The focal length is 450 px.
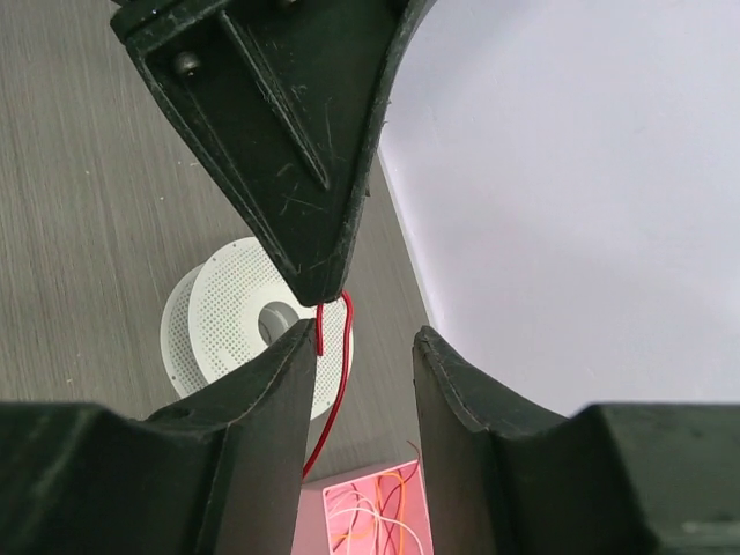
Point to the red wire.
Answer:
(341, 387)

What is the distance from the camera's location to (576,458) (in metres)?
0.040

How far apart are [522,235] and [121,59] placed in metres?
0.578

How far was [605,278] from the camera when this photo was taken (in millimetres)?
621

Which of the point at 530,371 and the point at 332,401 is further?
the point at 530,371

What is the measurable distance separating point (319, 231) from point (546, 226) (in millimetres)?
611

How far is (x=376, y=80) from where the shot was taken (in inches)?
4.47

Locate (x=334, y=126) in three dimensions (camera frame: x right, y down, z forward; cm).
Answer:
(-1.0, -3.9, 11.8)

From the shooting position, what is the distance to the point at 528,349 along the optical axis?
698 mm

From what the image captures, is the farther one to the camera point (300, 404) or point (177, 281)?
point (177, 281)

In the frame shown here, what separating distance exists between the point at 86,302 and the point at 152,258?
0.078 m

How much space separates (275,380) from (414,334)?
645 mm

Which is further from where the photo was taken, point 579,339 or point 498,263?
point 498,263

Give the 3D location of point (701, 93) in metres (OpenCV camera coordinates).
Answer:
(0.398, -0.222, 0.541)

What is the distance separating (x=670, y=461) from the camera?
3.2 centimetres

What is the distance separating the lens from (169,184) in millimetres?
503

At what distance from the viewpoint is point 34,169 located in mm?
410

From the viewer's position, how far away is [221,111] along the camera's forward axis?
0.379 feet
